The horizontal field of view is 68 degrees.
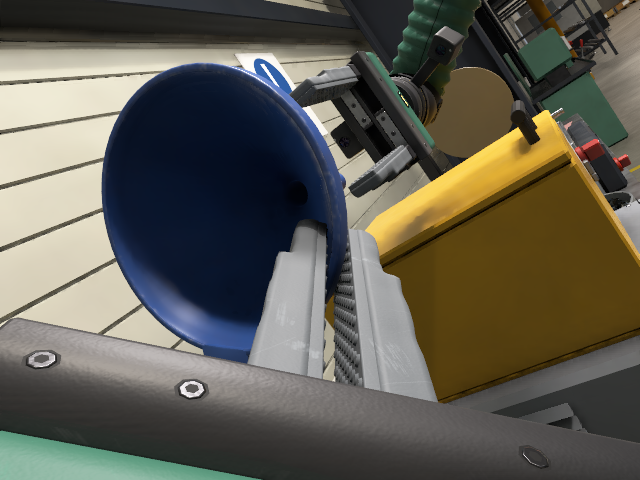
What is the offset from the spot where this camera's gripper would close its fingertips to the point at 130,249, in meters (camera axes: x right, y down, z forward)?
(-0.091, -0.001, 0.032)

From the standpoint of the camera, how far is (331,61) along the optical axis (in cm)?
250.8

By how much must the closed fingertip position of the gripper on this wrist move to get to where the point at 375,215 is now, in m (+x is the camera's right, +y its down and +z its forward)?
(0.223, -0.106, 1.764)

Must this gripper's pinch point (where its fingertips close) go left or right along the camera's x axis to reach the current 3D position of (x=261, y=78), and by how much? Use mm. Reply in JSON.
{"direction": "left", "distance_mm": 24}

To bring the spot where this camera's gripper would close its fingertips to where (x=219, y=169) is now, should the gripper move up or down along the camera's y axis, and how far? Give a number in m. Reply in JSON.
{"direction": "up", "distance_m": 0.039}

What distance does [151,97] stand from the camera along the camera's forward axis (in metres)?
0.190

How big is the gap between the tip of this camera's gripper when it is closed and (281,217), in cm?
6.7

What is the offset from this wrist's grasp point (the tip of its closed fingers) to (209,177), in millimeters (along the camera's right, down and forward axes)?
(-57, -35, 43)

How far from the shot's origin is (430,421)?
2.82 inches

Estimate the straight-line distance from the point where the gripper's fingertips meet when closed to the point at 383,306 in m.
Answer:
0.063

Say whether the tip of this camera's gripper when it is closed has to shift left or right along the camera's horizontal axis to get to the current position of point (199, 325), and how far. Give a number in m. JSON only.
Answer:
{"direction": "left", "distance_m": 0.058}

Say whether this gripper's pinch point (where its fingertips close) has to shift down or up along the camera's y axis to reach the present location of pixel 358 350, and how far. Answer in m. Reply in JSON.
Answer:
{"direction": "down", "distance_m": 0.020}

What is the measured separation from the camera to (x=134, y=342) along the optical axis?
73 millimetres

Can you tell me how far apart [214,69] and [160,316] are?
0.108m

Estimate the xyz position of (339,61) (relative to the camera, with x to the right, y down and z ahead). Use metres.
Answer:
(0.107, -0.982, 2.615)

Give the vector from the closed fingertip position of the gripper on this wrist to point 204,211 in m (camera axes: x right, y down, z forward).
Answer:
(-0.061, -0.019, 0.047)

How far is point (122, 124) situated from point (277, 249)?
0.088m

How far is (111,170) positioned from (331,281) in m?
0.111

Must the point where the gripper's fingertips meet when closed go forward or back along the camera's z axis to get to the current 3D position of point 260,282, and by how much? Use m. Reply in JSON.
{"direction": "forward", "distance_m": 0.035}

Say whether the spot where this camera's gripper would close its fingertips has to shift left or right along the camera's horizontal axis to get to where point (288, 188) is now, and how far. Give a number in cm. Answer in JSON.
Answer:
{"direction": "left", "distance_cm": 2.1}
